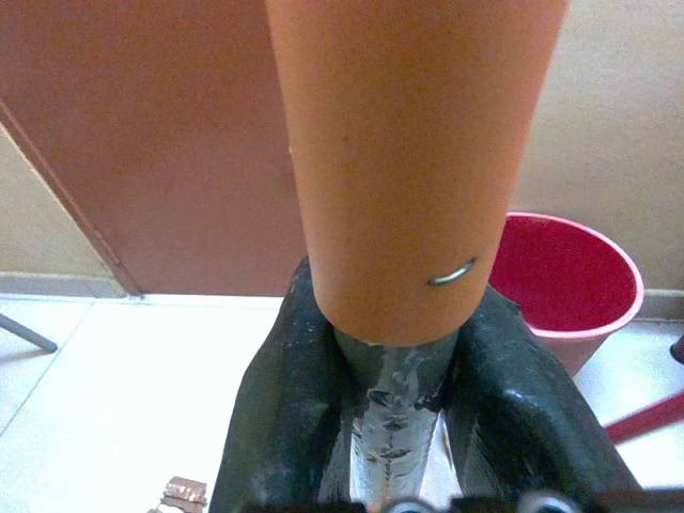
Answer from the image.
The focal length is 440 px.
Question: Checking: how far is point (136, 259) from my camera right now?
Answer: around 102.0 cm

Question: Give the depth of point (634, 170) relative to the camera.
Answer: around 66.3 cm

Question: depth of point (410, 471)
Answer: around 9.4 cm

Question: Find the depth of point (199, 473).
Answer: around 78.3 cm

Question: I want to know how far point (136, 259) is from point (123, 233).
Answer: around 7.9 cm

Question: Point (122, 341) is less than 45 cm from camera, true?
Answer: nope

